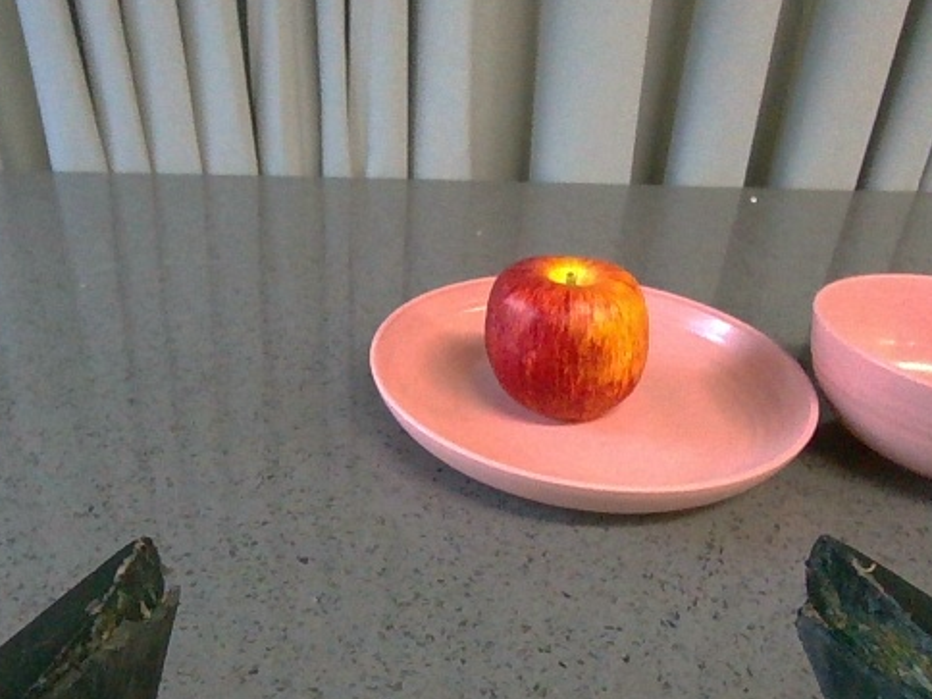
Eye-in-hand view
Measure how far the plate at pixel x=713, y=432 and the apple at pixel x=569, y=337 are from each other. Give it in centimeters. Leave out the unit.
8.3
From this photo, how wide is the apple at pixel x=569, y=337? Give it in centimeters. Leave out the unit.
6.8
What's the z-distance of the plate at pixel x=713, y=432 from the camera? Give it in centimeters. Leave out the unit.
33.5
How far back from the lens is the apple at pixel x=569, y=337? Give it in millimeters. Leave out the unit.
310
